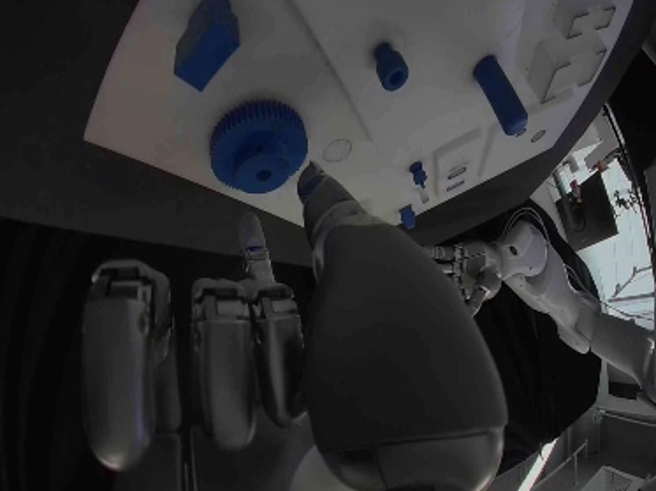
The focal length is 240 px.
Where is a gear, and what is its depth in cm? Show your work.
Position in the image: (259, 146)
Endpoints: (258, 101), (258, 192)
Size in pixels = 192 − 101 = 91 px
True size ≈ 4.7 cm
Distance from the camera = focal length × true size / size in pixels = 240 × 4.7 / 91 = 12.4 cm
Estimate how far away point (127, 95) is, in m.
0.081
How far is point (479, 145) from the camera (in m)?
0.200
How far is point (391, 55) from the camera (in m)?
0.083
